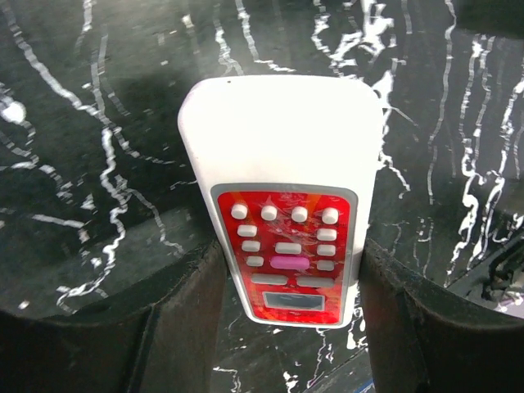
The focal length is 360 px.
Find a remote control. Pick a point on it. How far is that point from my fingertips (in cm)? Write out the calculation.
Where the fingertips would meet: at (292, 242), depth ≈ 14.9 cm
Remote control: at (282, 131), depth ≈ 8.8 cm
Forward = object depth − fingertip depth = 8.8 − 14.9 = -6.1 cm
Right of the fingertips ≈ -0.2 cm
Down from the fingertips ≈ -3.5 cm
Total distance = √(forward² + right² + down²) = √((-6.1)² + (-0.2)² + (-3.5)²) = 7.0 cm
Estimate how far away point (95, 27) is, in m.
0.121
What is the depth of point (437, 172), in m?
0.277
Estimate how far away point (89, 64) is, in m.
0.125
